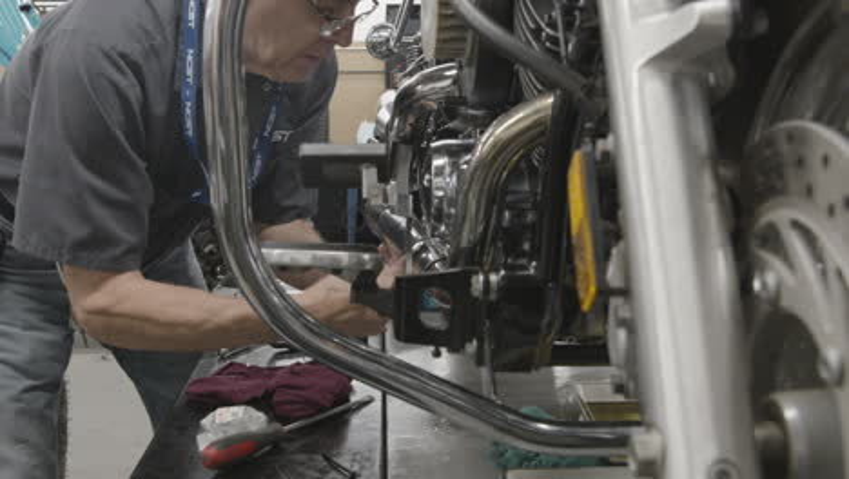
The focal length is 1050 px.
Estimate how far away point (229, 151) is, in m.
1.062
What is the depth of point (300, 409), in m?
1.644
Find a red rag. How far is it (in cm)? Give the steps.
Location: (273, 389)
Edges: (185, 389), (351, 389)
Span in pixels = 351 - 185 = 166 px
True span ≈ 26.9 cm
Depth = focal length · true span / span in pixels = 1050 · 26.9 / 166 = 170.2 cm
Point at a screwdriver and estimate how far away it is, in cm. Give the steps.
Location: (263, 438)
Edges: (202, 461), (372, 398)
Span in pixels = √((372 - 202)² + (461 - 398)²) = 181 px
True span ≈ 25.6 cm
Depth = focal length · true span / span in pixels = 1050 · 25.6 / 181 = 148.5 cm
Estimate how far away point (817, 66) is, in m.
0.906
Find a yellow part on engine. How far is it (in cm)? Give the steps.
Location: (581, 234)
Edges: (575, 151), (586, 311)
Span in pixels = √((586 - 575)² + (311 - 151)²) = 160 px
True span ≈ 13.7 cm
Depth = focal length · true span / span in pixels = 1050 · 13.7 / 160 = 89.9 cm
